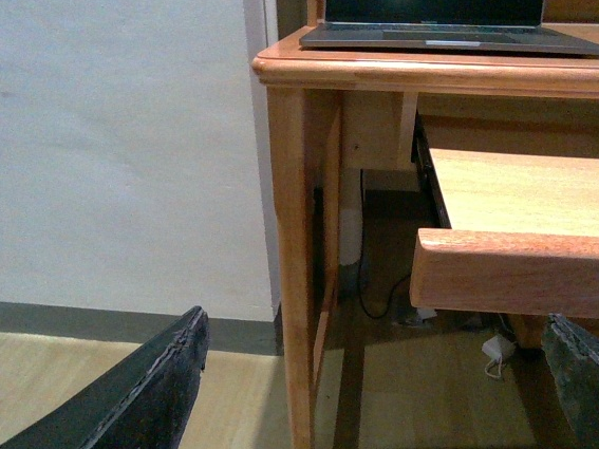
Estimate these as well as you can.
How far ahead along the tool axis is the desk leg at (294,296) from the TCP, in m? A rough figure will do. Around 0.35m
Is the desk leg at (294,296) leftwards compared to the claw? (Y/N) Y
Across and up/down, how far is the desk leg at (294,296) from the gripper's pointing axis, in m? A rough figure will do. Left 0.06m / down 0.27m
